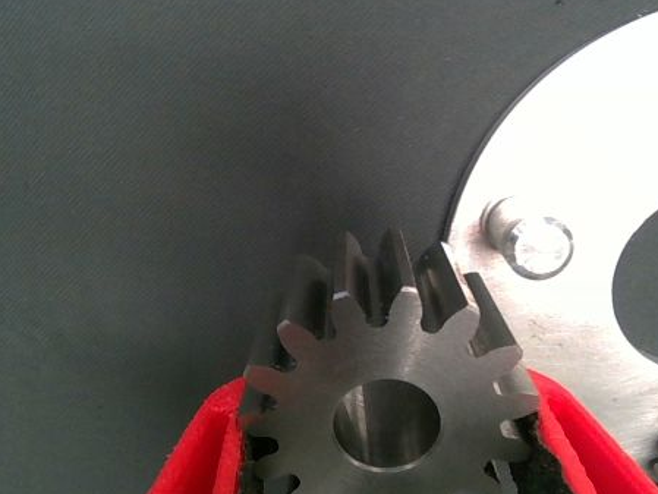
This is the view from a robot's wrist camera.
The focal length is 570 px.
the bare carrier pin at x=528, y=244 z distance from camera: 13.0 cm
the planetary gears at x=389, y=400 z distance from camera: 8.8 cm
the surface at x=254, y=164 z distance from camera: 15.1 cm
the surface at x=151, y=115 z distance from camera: 15.0 cm
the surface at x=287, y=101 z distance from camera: 14.6 cm
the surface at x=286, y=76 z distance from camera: 14.4 cm
